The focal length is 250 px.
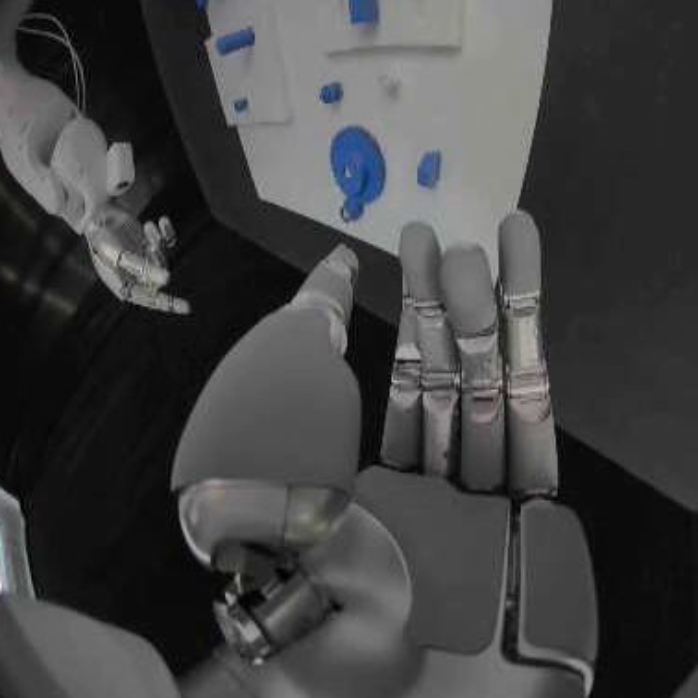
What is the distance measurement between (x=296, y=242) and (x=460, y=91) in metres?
0.327

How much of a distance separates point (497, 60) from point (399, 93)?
7.6cm

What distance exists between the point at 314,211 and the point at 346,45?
0.605ft

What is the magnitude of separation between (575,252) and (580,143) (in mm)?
69

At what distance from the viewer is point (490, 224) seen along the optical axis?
17.1 centimetres

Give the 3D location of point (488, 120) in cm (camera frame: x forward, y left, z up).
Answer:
(12.2, -9.1, 12.3)

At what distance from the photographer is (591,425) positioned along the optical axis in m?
0.205

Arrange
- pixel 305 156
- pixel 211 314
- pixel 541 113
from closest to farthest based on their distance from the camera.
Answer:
1. pixel 541 113
2. pixel 305 156
3. pixel 211 314

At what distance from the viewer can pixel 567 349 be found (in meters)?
0.184

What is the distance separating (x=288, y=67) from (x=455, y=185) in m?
0.189

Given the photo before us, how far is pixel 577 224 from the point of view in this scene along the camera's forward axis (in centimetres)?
12.2

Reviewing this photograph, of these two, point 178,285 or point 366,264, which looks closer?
point 366,264

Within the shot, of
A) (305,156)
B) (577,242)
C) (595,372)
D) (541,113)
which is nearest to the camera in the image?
(541,113)

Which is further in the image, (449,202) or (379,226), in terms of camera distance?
(379,226)

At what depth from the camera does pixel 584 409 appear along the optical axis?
0.203 metres

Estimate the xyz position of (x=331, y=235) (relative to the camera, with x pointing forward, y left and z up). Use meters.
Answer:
(0.324, 0.025, 0.122)

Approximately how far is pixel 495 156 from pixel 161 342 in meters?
1.266

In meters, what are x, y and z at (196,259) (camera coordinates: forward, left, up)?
(1.257, 0.879, 0.389)

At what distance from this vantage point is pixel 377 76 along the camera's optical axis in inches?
5.82

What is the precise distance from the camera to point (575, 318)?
16.3 centimetres

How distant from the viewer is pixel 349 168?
7.99 inches

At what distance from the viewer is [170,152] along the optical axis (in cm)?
88.7

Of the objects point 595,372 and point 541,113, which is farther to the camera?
point 595,372
